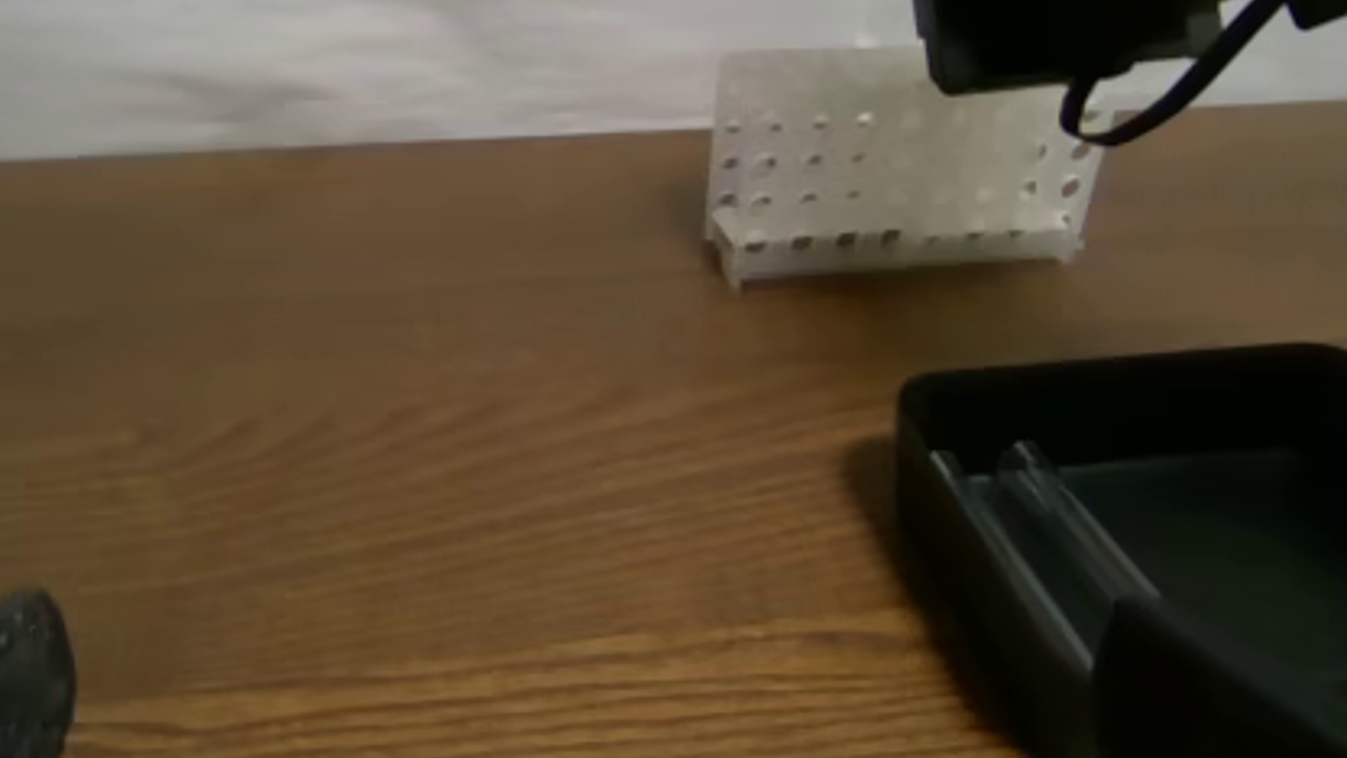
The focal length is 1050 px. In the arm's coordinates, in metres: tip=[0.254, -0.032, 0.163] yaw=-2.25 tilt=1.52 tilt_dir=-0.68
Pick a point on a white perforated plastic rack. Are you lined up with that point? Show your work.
White perforated plastic rack: at (872, 173)
Going straight down, the gripper lands: below the image
Error right in the image ≈ 0.124 m
Error up in the image ≈ 0.370 m
Image right, in the arm's axes = (cos(yaw), sin(yaw)) = (cos(-2.25), sin(-2.25)) = (-0.628, -0.778)
Image up, in the arm's axes = (-sin(yaw), cos(yaw)) = (0.778, -0.628)
Move = error right × image right + error up × image up = 0.124 × (-0.628, -0.778) + 0.370 × (0.778, -0.628) = (0.210, -0.329) m
Goal = tip + move = (0.254, -0.032) + (0.210, -0.329) = (0.464, -0.361) m
Length of the move = √(0.210² + (-0.329)²) = 0.390 m
Lined up (within 0.02 m)? 0.390 ≥ 0.02, so no
